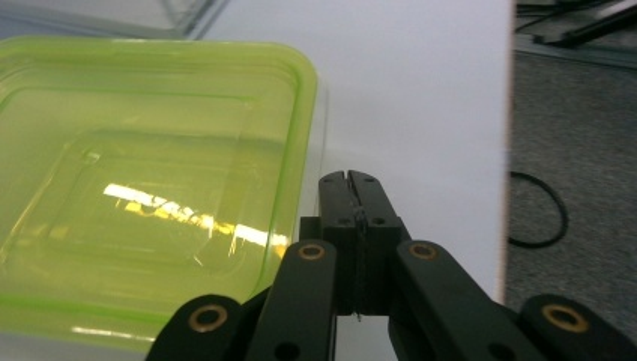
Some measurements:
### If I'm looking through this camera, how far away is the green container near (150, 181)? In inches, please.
6.5 inches.

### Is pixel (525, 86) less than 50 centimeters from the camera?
Nope.

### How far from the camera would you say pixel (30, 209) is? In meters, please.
0.162 meters.

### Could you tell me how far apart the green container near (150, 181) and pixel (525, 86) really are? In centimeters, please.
118.9 centimeters.

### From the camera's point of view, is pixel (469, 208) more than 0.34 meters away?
Nope.

